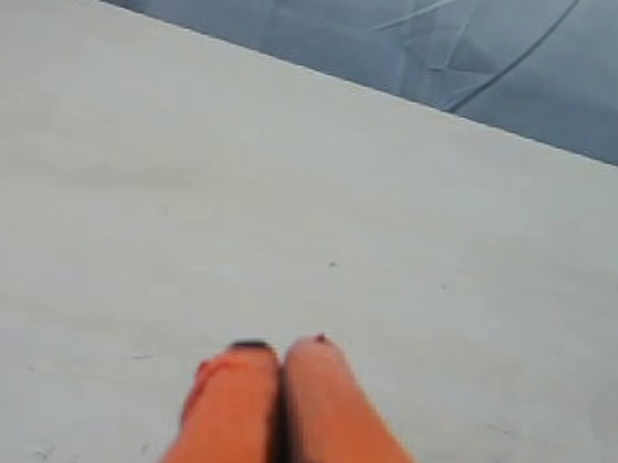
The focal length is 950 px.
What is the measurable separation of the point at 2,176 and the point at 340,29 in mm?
363

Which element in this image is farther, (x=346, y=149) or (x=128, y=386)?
(x=346, y=149)

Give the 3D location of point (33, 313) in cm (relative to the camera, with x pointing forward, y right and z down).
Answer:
(40.0, -11.6, 3.4)

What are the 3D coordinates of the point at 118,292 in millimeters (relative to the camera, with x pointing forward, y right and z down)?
(428, -86, 27)

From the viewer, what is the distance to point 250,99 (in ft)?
2.021

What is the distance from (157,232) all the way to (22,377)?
12.0 cm

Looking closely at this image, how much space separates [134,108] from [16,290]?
0.180m

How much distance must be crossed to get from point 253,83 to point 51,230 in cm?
23.0

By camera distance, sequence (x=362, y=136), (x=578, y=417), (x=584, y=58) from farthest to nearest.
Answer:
(x=584, y=58), (x=362, y=136), (x=578, y=417)

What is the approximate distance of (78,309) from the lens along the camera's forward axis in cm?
41.1

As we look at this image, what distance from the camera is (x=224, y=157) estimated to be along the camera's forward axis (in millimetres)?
548

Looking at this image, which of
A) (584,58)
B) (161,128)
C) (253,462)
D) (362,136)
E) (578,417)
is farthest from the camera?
(584,58)

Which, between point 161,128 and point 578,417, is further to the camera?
point 161,128

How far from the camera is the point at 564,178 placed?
0.678m

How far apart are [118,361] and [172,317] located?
0.039 m

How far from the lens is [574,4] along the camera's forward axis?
2.396ft

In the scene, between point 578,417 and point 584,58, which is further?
point 584,58

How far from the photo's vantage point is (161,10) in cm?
75.3

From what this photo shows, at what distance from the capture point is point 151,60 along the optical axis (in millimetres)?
610

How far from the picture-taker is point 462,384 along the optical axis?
0.460 metres

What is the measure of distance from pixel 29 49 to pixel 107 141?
9.9cm

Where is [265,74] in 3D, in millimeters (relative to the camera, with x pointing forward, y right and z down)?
(652, -30, -109)

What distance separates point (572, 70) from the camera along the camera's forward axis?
29.81 inches
